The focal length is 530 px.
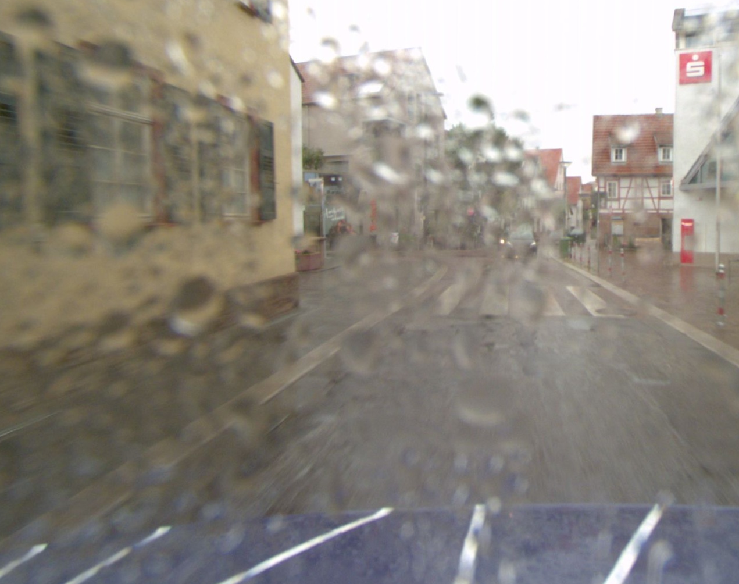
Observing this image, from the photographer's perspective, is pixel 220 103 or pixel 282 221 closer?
pixel 220 103

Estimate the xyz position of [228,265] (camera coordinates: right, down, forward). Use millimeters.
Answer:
(-1790, -392, 7742)

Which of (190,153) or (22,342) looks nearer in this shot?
(22,342)

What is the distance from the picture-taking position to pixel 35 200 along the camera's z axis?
4874mm

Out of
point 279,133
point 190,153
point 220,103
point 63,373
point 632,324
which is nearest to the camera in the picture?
point 63,373

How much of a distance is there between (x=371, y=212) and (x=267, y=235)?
3223cm

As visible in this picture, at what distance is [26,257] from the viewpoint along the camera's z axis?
4.93 metres

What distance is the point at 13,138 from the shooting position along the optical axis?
15.6ft

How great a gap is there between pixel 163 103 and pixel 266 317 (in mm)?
3530

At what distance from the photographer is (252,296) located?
823 centimetres

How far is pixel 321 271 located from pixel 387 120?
24.2m

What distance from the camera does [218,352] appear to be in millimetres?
7295

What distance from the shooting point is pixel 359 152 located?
40.5 m

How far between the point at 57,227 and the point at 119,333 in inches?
47.9

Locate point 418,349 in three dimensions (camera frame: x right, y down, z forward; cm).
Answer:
(74, 78, 733)

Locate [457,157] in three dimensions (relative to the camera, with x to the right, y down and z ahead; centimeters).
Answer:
(681, -1014, 3873)

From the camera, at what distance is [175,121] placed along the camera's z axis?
673 centimetres

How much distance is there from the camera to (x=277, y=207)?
902cm

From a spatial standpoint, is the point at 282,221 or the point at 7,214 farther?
the point at 282,221

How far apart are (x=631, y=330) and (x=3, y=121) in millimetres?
7469

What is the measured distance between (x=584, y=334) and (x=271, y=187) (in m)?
5.33

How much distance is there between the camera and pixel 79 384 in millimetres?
5471

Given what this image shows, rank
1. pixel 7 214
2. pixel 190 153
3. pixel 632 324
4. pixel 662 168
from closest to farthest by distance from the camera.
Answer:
1. pixel 7 214
2. pixel 190 153
3. pixel 632 324
4. pixel 662 168
